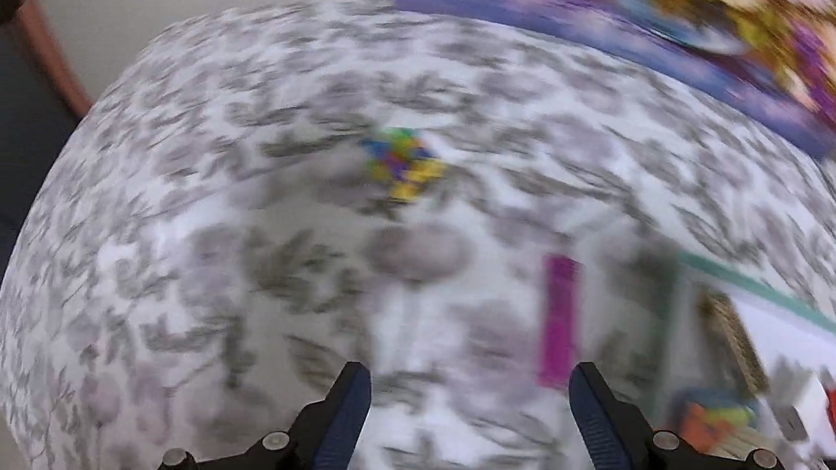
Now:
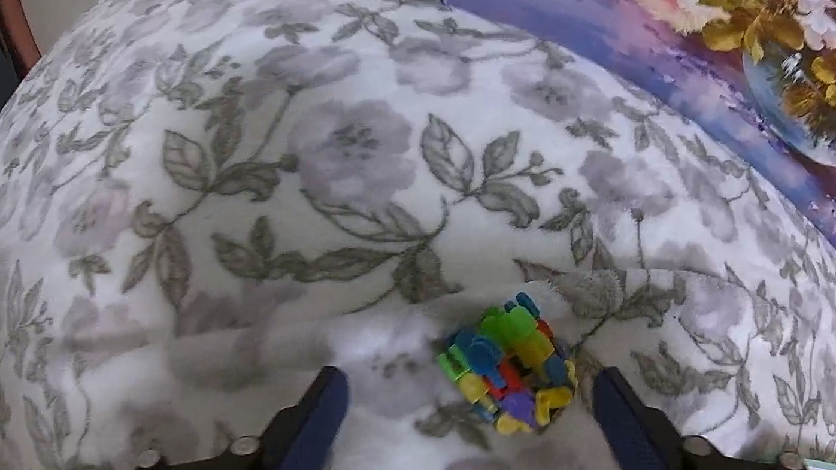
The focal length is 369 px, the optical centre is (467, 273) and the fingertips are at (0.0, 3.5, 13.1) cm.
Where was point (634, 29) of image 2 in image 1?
out of view
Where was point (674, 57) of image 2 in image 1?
[558, 4]
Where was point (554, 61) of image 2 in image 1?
[468, 29]
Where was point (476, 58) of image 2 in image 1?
[410, 37]
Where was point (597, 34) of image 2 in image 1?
[499, 4]
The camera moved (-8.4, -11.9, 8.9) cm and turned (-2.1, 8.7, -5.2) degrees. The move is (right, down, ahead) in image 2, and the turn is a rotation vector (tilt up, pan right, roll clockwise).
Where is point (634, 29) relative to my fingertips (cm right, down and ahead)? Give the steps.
Match in image 1: out of view, so can't triangulate
Depth: about 20.3 cm
Right of the camera: about 12.1 cm
Down from the camera: about -17.7 cm
From the fingertips = (right, down, depth) - fingertips = (12.1, -17.7, 20.3) - (0.0, 3.5, 13.1) = (12.1, -21.2, 7.2) cm
If I closed now, would that point be between the fingertips? no
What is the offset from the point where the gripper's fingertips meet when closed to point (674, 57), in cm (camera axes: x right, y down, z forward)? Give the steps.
Match in image 1: (558, 4)
Lens distortion: too large to triangulate
Depth: about 20.8 cm
Right of the camera: about 15.5 cm
Down from the camera: about -16.2 cm
From the fingertips = (right, down, depth) - fingertips = (15.5, -16.2, 20.8) - (0.0, 3.5, 13.1) = (15.5, -19.7, 7.7) cm
If I closed now, would that point be between the fingertips? no
